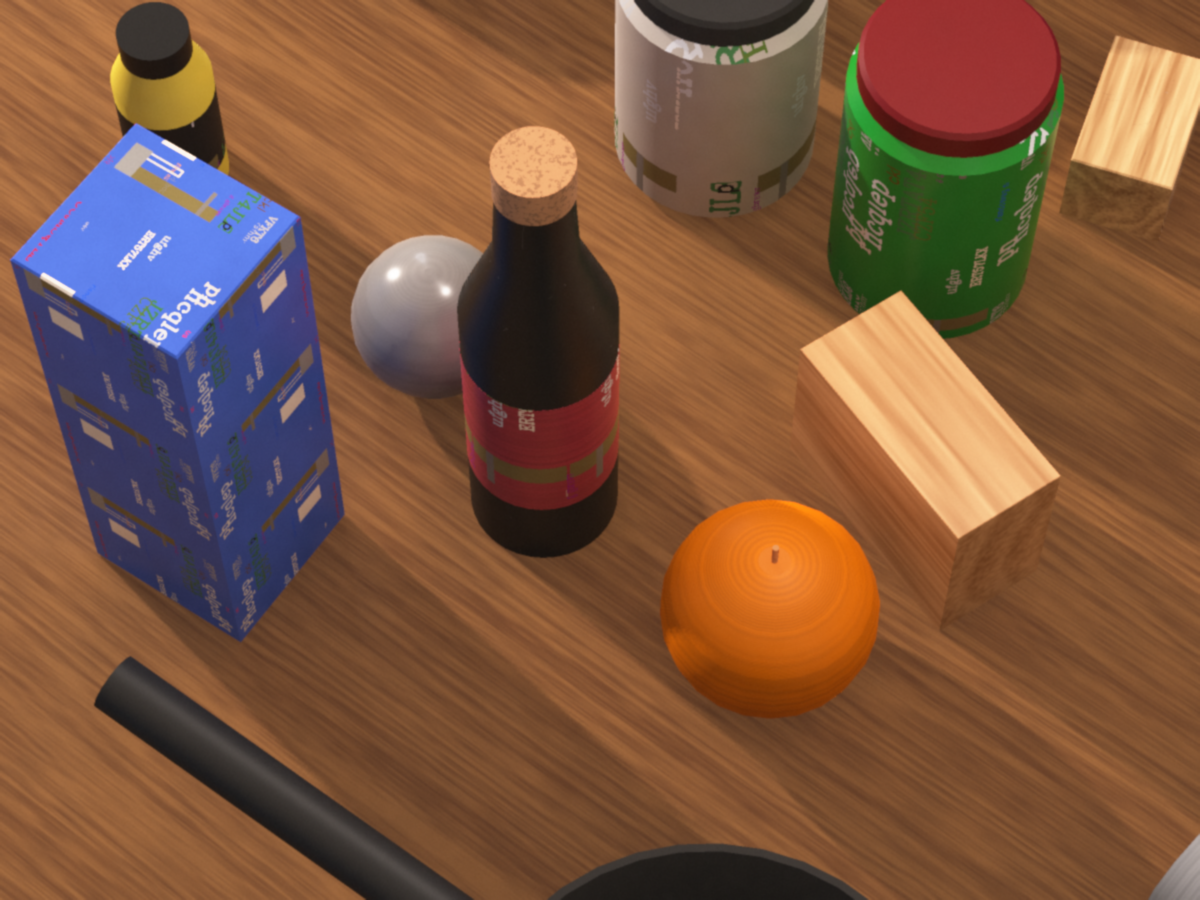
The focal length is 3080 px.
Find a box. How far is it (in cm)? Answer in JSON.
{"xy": [186, 377], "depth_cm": 105.1}
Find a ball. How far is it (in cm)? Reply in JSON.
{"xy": [414, 315], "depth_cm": 122.5}
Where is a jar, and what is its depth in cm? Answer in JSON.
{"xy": [944, 158], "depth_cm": 118.2}
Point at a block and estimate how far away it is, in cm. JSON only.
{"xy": [921, 459], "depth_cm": 117.4}
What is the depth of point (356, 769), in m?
1.193
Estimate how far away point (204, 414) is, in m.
1.079
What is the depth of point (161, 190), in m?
1.071
